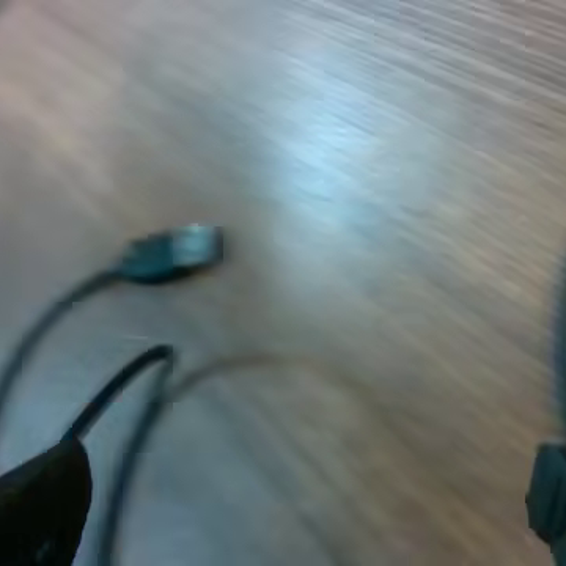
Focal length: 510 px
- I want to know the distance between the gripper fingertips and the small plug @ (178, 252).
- Approx. 9.2 centimetres.
